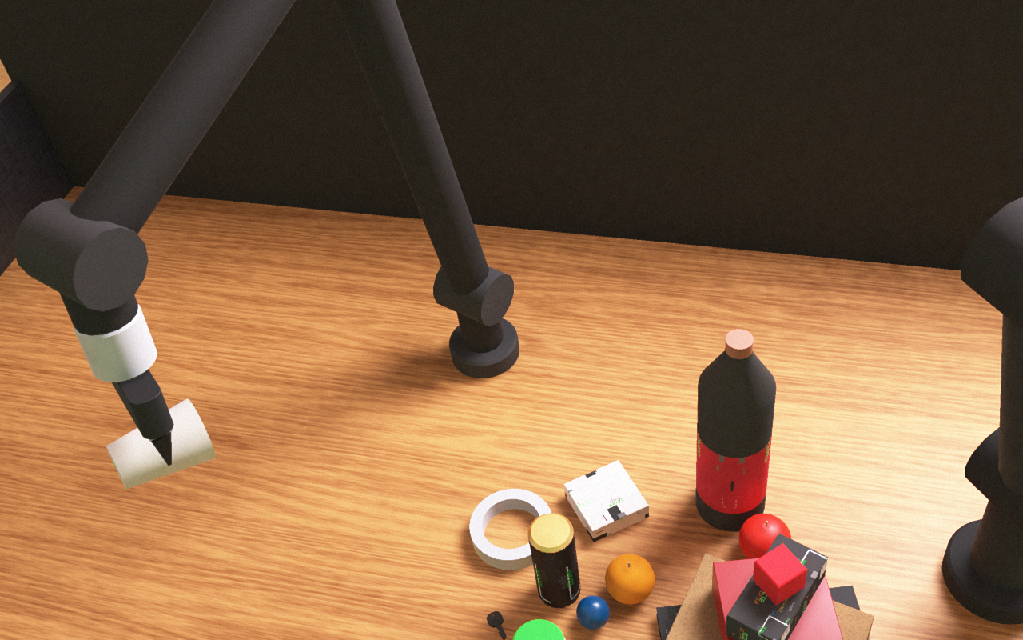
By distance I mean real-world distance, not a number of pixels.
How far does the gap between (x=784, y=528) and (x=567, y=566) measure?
27.1 cm

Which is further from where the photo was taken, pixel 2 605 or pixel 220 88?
pixel 2 605

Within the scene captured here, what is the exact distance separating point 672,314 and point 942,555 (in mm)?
523

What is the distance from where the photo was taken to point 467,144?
1.728 meters

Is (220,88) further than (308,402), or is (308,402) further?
(308,402)

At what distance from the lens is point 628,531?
139.9 cm

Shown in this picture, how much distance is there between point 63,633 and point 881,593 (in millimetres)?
1017

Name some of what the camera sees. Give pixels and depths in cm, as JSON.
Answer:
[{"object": "key", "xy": [496, 622], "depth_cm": 132.7}]

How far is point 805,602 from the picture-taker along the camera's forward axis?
113.6 cm

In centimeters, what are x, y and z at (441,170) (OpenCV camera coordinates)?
(-8.5, -18.1, 132.2)

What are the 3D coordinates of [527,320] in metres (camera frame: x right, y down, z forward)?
(0.024, 0.001, 1.681)

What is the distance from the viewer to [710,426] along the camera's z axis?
4.107 feet

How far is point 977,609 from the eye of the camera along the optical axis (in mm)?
1257

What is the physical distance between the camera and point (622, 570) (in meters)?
1.300

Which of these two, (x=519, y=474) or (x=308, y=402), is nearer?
(x=519, y=474)

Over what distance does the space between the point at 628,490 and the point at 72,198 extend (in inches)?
48.54

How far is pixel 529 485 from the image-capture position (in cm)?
146.6

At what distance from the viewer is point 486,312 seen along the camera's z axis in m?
1.510
